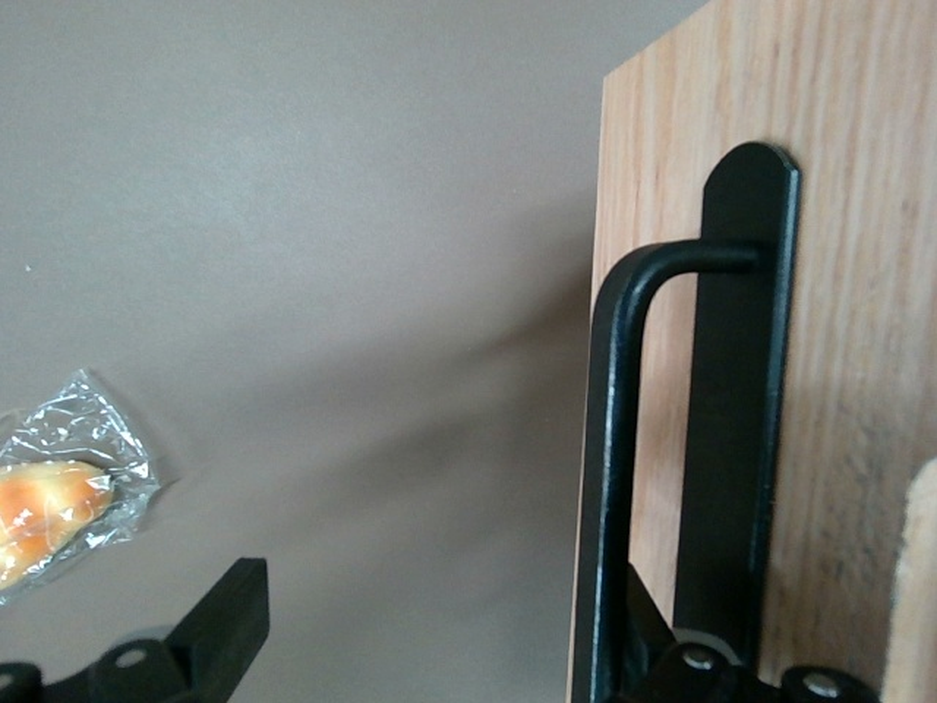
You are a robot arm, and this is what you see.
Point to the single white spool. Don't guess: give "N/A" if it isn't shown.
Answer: N/A
